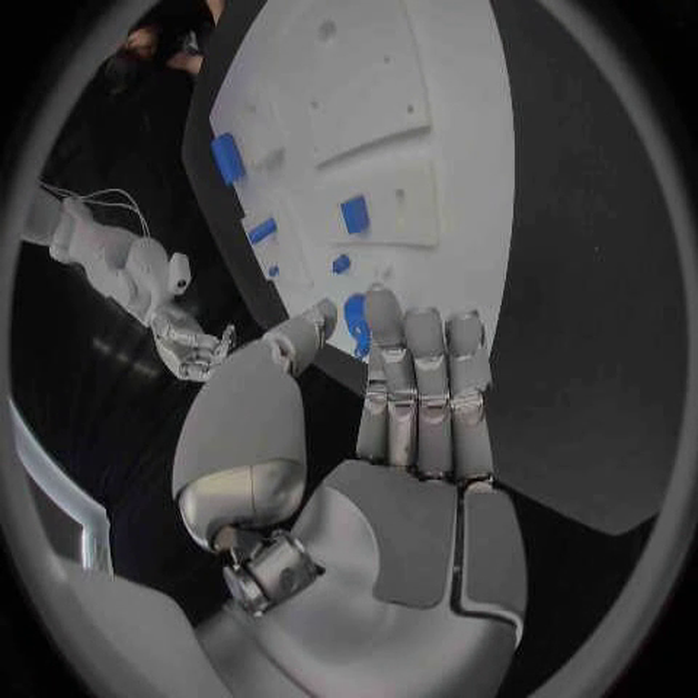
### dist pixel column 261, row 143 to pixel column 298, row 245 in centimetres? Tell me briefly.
Roughly 11.2 cm.

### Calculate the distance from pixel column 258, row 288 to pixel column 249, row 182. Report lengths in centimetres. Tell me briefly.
About 28.8 cm, straight-line.

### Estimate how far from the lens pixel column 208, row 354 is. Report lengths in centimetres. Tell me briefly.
About 29.7 cm from the camera.

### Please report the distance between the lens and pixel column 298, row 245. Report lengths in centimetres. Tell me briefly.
23.9 cm from the camera.

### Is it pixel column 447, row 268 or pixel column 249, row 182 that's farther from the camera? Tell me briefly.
My answer is pixel column 249, row 182.

